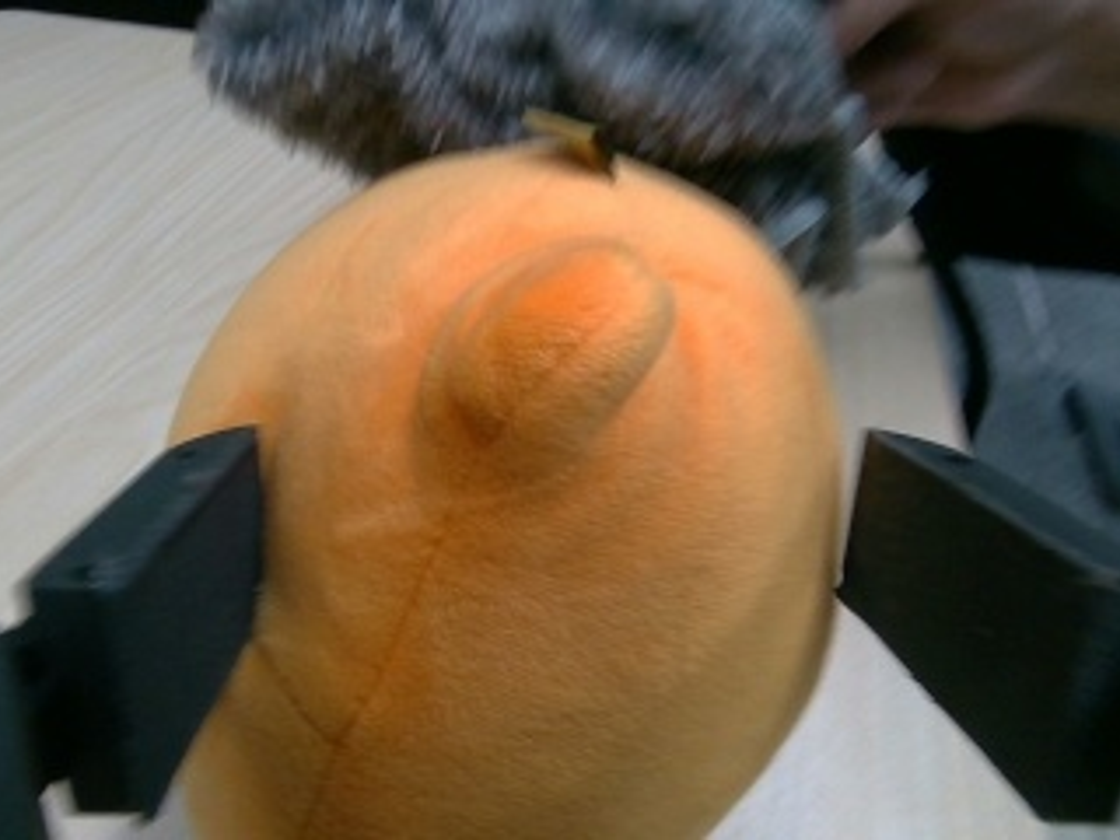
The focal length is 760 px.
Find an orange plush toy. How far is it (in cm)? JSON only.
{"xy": [512, 358], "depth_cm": 7.5}
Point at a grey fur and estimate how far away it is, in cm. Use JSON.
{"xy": [390, 78], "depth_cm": 12.9}
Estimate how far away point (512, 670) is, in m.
0.079
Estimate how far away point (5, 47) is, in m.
0.464
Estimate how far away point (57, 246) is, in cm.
29.6
